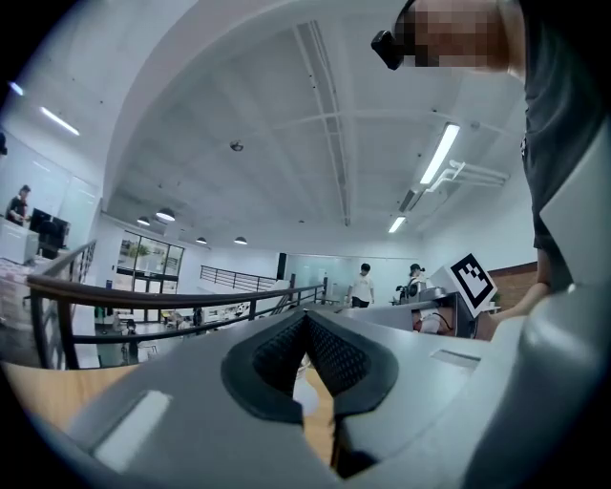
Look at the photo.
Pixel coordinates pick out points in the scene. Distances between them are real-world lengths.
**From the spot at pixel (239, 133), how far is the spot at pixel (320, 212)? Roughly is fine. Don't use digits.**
Three hundred sixty-five centimetres

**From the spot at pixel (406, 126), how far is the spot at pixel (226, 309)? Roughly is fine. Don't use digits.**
One thousand one hundred twenty-four centimetres

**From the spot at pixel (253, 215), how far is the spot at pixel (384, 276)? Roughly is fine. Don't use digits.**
Five hundred seventy-one centimetres

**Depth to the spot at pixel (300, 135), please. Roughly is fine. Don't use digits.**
Two hundred twenty-six centimetres

